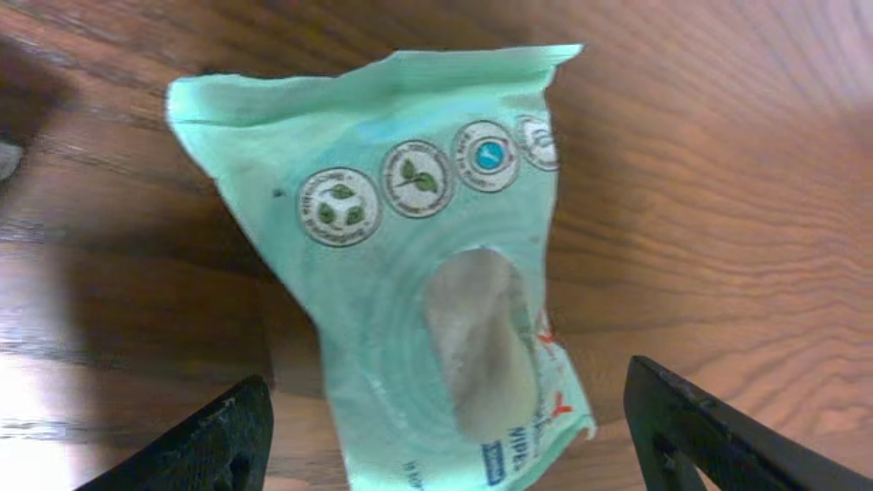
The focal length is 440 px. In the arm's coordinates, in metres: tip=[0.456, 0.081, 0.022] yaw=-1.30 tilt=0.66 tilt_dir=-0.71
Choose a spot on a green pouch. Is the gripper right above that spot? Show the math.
Green pouch: pixel (411, 232)
Where the gripper would land: (431, 405)
Error right in the picture ≈ -0.009 m
Error up in the picture ≈ 0.038 m
Picture right, in the arm's axes = (cos(yaw), sin(yaw)) = (cos(-1.30), sin(-1.30)) = (0.267, -0.964)
Picture up, in the arm's axes = (-sin(yaw), cos(yaw)) = (0.964, 0.267)
Move = error right * picture right + error up * picture up = -0.009 * (0.267, -0.964) + 0.038 * (0.964, 0.267) = (0.034, 0.019) m
Goal = tip + move = (0.456, 0.081) + (0.034, 0.019) = (0.490, 0.100) m
Length of the move = sqrt(0.034^2 + 0.019^2) = 0.039 m
Lined up (within 0.02 m)? 0.039 >= 0.02, so no
